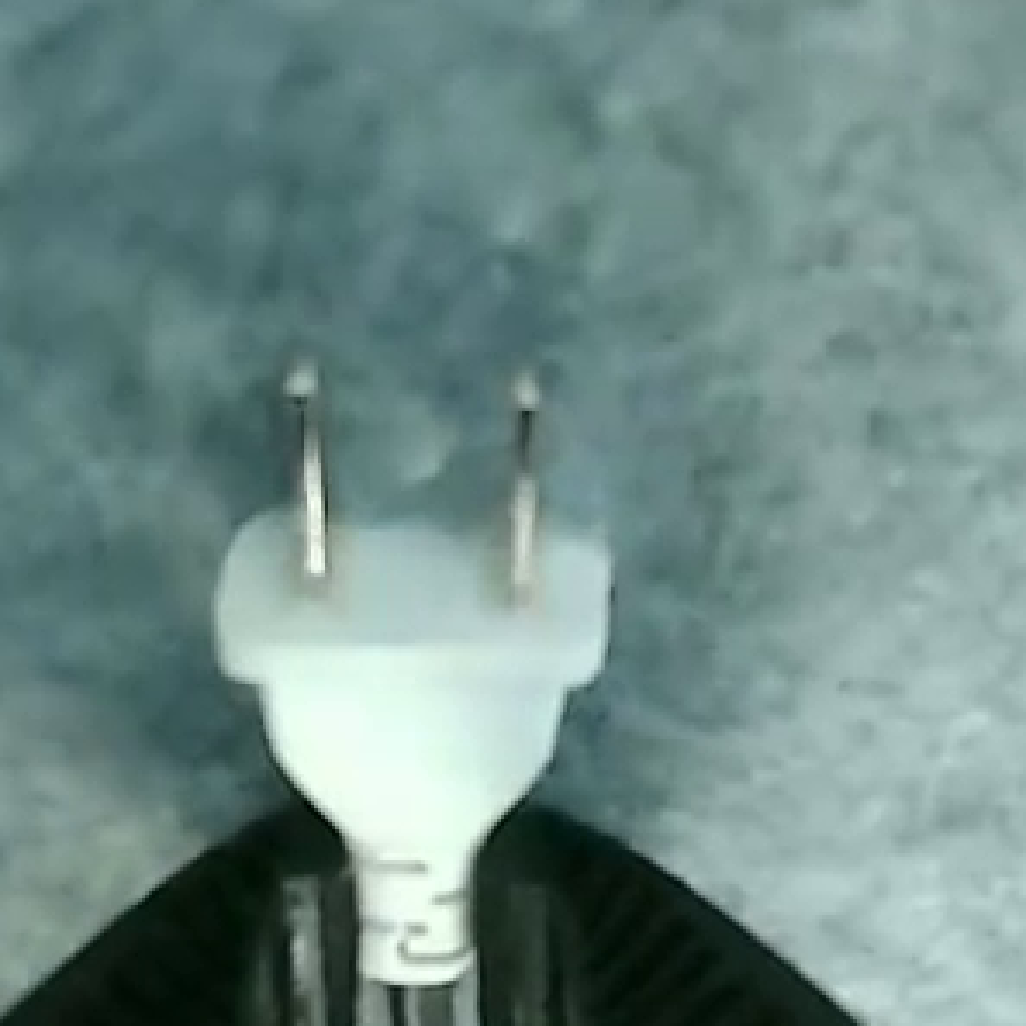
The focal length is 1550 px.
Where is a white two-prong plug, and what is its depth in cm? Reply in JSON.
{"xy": [412, 658], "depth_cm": 11.3}
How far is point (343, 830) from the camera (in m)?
0.112
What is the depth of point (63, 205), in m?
0.106
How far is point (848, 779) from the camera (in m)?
0.126
